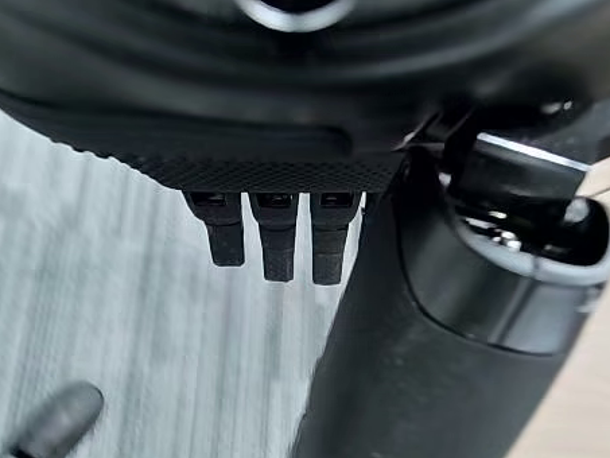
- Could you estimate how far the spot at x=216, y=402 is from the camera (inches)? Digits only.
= 24.6
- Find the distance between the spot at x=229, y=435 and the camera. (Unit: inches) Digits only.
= 24.4
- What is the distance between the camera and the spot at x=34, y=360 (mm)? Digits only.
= 547
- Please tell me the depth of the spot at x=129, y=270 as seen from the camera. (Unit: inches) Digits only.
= 24.9
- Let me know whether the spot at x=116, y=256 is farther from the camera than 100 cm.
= no
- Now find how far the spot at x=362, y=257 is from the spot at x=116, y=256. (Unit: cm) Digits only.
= 64.3
